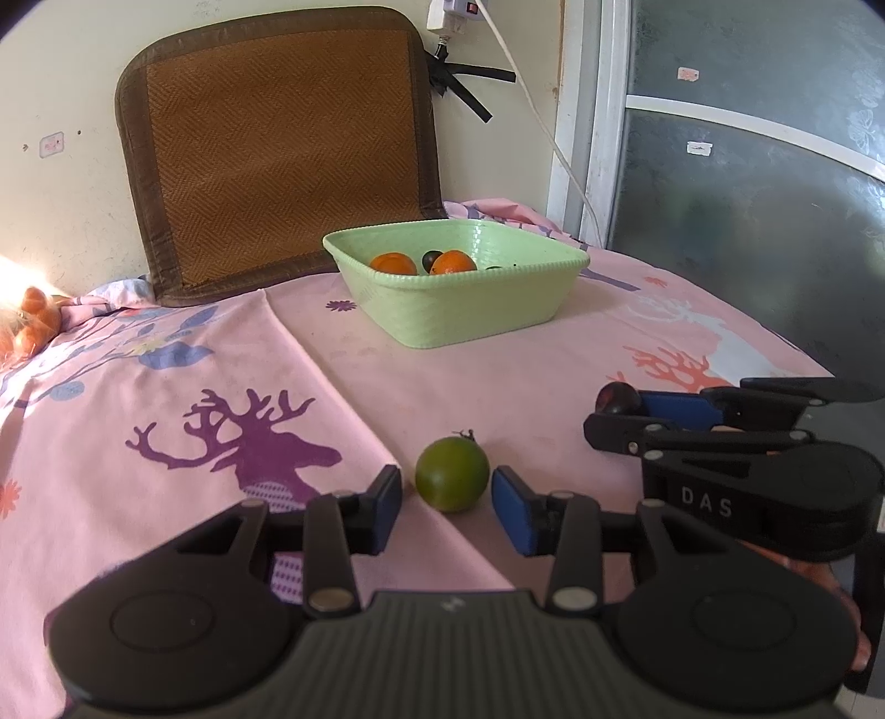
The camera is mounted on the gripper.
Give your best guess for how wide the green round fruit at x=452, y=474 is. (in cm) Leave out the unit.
2.9
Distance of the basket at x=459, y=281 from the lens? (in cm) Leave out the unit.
23.0
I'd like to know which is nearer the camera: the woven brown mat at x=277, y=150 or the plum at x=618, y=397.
plum
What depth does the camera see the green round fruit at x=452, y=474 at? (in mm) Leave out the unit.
145
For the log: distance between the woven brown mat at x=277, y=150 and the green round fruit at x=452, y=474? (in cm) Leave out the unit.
43.3
